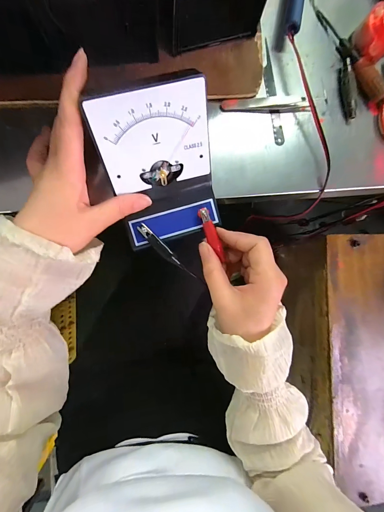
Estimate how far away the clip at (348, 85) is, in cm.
29.7
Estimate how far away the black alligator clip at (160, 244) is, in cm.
24.6
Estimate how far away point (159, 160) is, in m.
0.178
